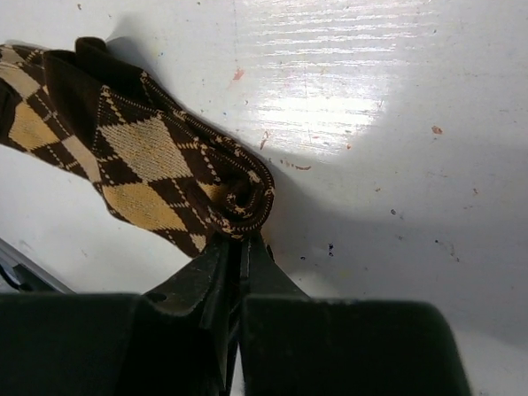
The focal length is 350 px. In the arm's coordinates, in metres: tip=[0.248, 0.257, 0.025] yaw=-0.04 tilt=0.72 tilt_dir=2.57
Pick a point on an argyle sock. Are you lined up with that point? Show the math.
Argyle sock: pixel (86, 112)
Spot straight below the gripper: (260, 217)
Gap right in the image ≈ -0.082 m
Gap up in the image ≈ 0.041 m
Image right, in the arm's axes = (cos(yaw), sin(yaw)) = (cos(-0.04), sin(-0.04)) = (0.999, -0.040)
Image up, in the arm's axes = (-sin(yaw), cos(yaw)) = (0.040, 0.999)
Move = gap right * image right + gap up * image up = -0.082 * (0.999, -0.040) + 0.041 * (0.040, 0.999) = (-0.080, 0.044) m
Goal = tip + move = (0.248, 0.257) + (-0.080, 0.044) = (0.168, 0.301) m
Length of the move = sqrt((-0.080)^2 + 0.044^2) = 0.091 m
Lined up (within 0.02 m)? 0.091 >= 0.02, so no
